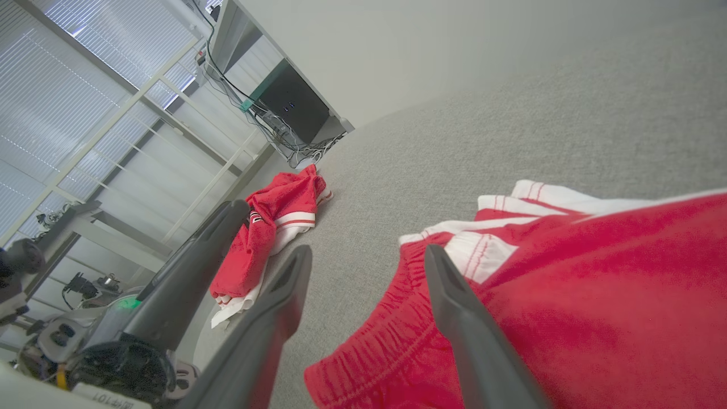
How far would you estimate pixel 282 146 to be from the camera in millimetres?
2180

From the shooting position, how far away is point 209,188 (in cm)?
271.9

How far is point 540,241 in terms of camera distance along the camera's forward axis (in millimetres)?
110

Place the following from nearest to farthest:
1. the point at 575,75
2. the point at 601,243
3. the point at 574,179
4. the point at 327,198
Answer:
the point at 601,243
the point at 574,179
the point at 575,75
the point at 327,198

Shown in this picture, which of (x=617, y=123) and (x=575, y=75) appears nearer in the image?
(x=617, y=123)

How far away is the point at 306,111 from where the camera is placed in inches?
82.16

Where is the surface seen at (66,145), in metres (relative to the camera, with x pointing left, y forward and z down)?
(2.343, 2.112, -0.654)

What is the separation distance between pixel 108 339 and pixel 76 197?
9.945ft

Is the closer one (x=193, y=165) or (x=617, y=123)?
(x=617, y=123)

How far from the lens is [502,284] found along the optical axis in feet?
0.367

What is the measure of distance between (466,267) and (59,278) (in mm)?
3180

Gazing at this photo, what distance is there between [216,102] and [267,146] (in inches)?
23.20

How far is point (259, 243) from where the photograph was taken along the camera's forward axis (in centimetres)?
32.2

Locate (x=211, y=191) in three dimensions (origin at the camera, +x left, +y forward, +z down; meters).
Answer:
(1.486, 2.736, -0.358)

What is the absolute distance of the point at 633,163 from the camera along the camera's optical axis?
0.133 metres

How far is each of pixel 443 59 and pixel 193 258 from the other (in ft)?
2.217

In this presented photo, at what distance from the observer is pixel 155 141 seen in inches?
96.16

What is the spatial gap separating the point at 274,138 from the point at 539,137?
2203 millimetres

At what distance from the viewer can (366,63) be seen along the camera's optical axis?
0.766m

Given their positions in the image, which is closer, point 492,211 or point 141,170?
point 492,211

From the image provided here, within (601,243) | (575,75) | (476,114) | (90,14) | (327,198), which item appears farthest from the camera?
(90,14)

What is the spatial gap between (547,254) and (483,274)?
0.026m

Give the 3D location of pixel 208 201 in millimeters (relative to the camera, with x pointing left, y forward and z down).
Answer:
(1509, 2727, -251)
